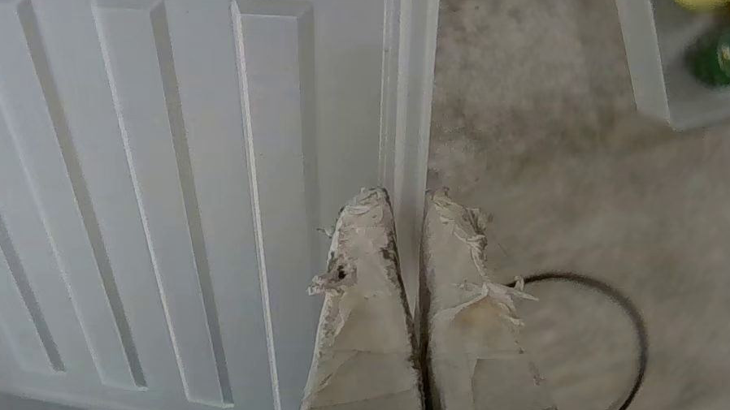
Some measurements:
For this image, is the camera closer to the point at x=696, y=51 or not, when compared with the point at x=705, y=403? yes
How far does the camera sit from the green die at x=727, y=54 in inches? 20
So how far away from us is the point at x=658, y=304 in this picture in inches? 24
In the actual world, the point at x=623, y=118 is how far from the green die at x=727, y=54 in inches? 4
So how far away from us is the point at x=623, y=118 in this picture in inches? 22
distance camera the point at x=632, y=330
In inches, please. 24
